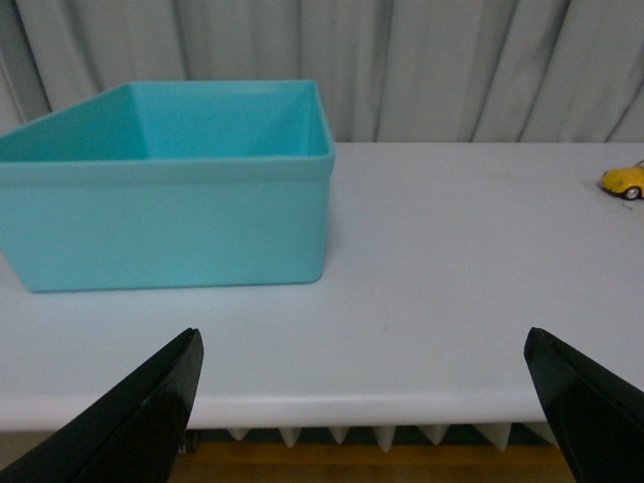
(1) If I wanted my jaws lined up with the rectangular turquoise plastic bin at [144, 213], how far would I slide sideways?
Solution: left by 13.6 cm
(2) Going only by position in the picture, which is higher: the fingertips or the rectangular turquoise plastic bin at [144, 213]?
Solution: the rectangular turquoise plastic bin at [144, 213]
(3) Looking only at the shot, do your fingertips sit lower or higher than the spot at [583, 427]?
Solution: higher
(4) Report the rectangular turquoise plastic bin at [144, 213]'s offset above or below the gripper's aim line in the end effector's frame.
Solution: down by 5.4 cm
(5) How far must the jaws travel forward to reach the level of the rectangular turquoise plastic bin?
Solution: 18.5 cm
